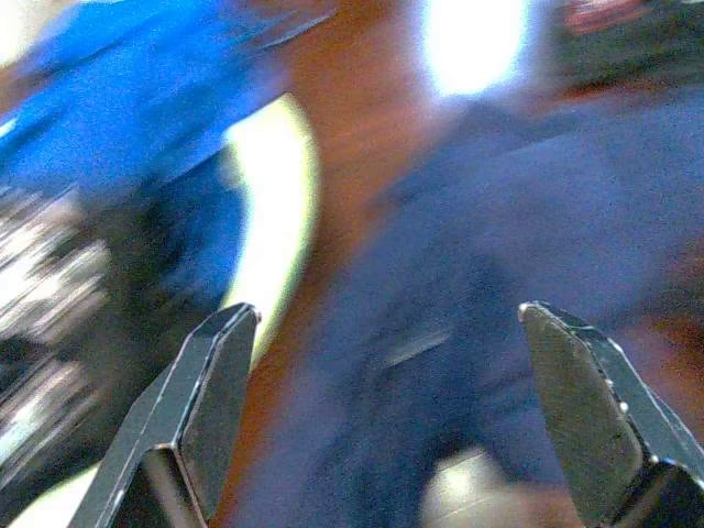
the point at [595, 374] z distance from camera = 3.1 in
the point at [578, 405] z distance from camera = 3.3 in
the point at [551, 386] z distance from camera = 3.8 in
the point at [648, 498] z distance from camera = 2.6 in
the point at [595, 459] z distance from camera = 3.0 in
the point at [656, 497] z distance from camera = 2.6 in
